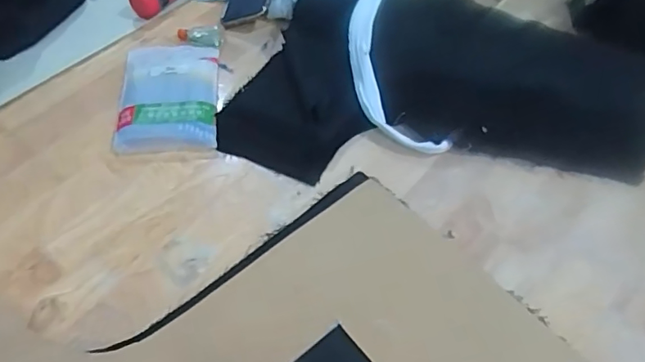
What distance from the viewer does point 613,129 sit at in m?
0.54

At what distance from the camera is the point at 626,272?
1.619ft

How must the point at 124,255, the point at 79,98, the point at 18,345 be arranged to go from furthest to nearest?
the point at 79,98 → the point at 124,255 → the point at 18,345

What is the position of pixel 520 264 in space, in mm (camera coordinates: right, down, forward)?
(184, 77, 498)

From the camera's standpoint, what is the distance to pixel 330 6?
651 mm

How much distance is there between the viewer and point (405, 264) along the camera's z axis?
480 millimetres

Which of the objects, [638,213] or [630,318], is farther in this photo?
[638,213]

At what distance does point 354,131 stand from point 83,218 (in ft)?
0.98

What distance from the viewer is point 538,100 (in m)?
0.56

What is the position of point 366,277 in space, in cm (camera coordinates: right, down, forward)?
(3.8, 8.6, 47.0)

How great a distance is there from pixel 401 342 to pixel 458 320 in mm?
55

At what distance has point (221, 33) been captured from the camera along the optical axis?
694 mm

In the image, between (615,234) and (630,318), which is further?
(615,234)

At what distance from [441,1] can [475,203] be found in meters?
0.25

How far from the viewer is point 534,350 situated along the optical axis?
436 millimetres

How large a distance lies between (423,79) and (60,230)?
16.18 inches

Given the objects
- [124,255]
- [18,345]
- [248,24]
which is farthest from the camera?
[248,24]

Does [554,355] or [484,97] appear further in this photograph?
[484,97]

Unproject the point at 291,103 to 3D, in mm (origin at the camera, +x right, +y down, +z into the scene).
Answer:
(-35, -88, 587)

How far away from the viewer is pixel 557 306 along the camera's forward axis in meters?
0.47

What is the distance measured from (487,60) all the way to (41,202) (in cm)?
49.9

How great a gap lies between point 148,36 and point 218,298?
15.93 inches

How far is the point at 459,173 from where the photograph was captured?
559mm
